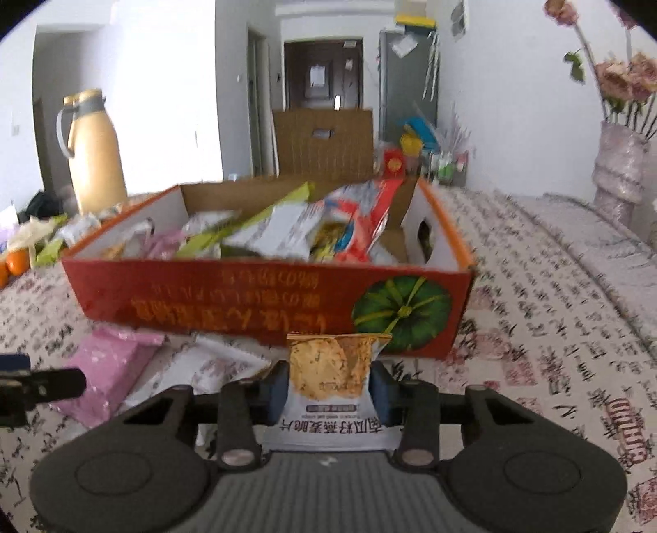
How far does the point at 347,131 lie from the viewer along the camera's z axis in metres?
1.055

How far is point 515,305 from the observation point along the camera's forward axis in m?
0.244

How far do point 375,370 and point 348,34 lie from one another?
4941 mm

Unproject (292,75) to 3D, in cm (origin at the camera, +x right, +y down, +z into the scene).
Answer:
(-55.7, -333.1, 369.9)

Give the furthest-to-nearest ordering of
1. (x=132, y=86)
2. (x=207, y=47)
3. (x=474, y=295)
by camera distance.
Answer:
(x=132, y=86), (x=207, y=47), (x=474, y=295)

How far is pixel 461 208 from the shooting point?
0.472m

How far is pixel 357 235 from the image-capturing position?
0.636 ft

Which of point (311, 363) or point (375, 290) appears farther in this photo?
point (375, 290)

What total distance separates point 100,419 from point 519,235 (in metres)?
0.512

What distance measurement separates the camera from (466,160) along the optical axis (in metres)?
1.701

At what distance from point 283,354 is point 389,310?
0.252ft

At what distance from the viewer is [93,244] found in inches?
9.01

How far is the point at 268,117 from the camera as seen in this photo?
3456 mm

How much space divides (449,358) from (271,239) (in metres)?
0.144

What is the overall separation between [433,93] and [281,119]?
2.162m

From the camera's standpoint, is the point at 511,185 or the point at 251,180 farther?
the point at 511,185

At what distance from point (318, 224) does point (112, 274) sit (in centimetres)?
15.8

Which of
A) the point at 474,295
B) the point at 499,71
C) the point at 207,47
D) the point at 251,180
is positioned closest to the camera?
the point at 474,295

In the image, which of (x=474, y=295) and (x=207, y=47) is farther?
(x=207, y=47)

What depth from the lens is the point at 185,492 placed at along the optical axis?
42 millimetres

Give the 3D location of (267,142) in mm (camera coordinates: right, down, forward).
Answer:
(-812, -2007, 3563)

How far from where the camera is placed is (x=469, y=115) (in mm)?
1582

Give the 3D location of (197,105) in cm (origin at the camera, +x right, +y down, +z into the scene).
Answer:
(-118.9, -171.8, 217.8)
